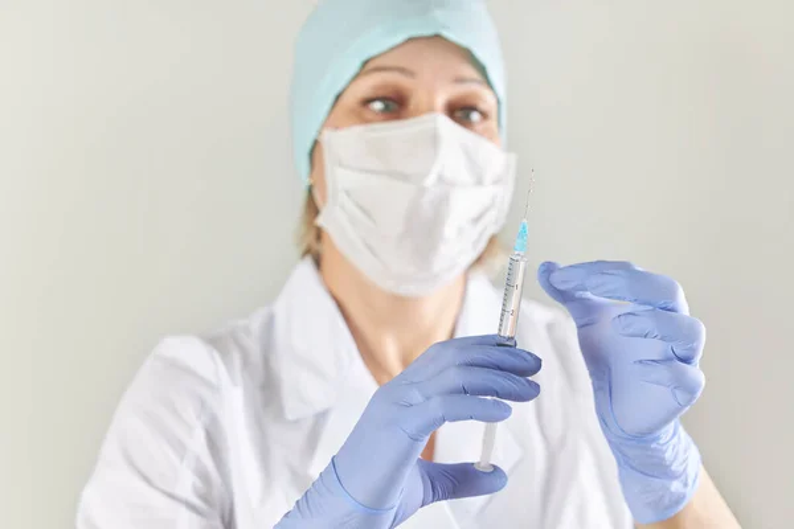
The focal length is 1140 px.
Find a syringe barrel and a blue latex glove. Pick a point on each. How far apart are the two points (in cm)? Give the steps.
Syringe barrel: pixel (512, 296), depth ~ 68.9 cm
Blue latex glove: pixel (637, 376), depth ~ 69.5 cm
Difference across the image ~ 9.1 cm
Depth difference = 69.5 - 68.9 = 0.6 cm
Distance = sqrt(difference across the image**2 + depth difference**2) = sqrt(9.1**2 + 0.6**2) = 9.1 cm
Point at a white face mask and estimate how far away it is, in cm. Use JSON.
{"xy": [414, 199], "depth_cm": 78.4}
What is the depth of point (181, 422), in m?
0.788
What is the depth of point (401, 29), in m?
0.800
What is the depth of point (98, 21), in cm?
91.3
